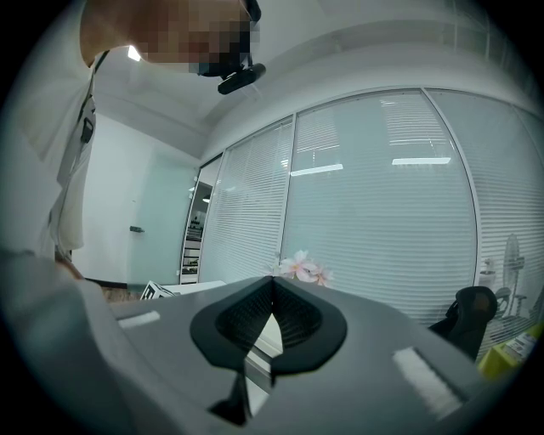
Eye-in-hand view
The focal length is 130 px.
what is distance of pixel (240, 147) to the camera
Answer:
I'd estimate 143.4 cm.
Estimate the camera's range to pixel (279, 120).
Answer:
110.3 cm.
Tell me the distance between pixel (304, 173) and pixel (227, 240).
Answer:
The distance is about 87.9 cm.
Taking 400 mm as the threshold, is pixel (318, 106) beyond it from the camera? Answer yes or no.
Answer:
Yes.
